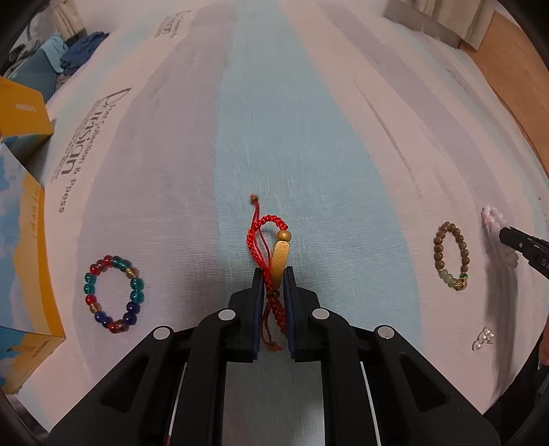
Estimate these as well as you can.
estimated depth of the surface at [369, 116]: 22.4 centimeters
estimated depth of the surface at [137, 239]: 14.8 centimeters
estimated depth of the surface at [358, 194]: 17.2 centimeters
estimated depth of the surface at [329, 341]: 6.2 centimeters
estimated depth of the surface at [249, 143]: 19.2 centimeters
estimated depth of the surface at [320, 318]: 7.3 centimeters
